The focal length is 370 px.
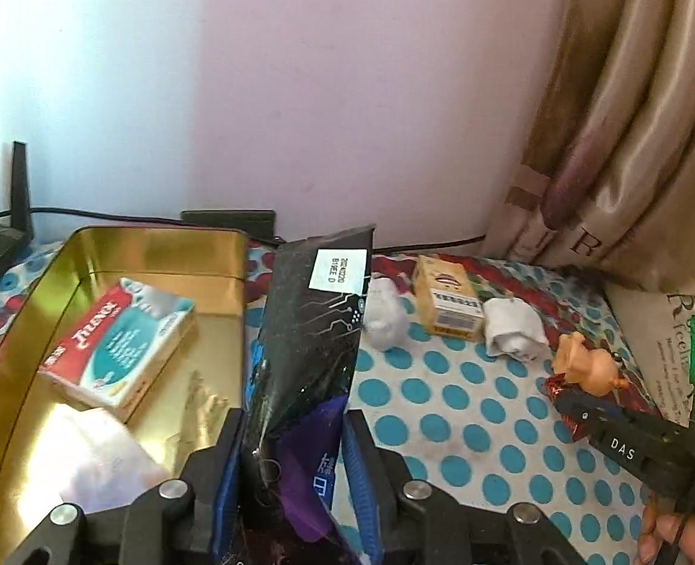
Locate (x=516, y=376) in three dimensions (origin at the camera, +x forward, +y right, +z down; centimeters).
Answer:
(30.1, 15.5, 7.9)

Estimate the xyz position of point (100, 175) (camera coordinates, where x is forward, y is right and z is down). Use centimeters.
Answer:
(30.4, -24.5, -11.7)

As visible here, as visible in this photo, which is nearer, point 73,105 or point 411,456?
point 411,456

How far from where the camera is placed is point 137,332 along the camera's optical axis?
0.211 meters

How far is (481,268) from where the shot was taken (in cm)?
44.3

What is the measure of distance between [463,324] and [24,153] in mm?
429

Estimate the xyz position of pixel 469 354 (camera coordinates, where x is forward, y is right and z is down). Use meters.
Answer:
(0.311, 0.109, 0.061)

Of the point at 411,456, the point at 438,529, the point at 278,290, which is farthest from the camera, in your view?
the point at 411,456

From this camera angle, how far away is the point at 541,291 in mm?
439

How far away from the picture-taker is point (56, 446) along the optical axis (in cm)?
12.0

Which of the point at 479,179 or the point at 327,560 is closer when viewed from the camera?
the point at 327,560

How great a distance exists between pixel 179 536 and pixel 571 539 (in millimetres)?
263

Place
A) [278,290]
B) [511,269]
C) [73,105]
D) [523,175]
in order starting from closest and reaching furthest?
[278,290] < [73,105] < [523,175] < [511,269]

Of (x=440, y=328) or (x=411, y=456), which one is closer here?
(x=411, y=456)

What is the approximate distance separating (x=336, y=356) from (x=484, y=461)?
6.91 inches

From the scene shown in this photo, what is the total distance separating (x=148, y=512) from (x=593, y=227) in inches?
20.35

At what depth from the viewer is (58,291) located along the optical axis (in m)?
0.217

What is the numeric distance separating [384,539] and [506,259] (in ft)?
1.557

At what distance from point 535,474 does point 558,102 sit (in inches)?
15.54

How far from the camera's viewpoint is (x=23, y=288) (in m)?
0.243

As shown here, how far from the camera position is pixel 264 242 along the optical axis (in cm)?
37.7

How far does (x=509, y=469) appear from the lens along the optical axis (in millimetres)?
221

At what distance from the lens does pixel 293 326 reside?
122 millimetres
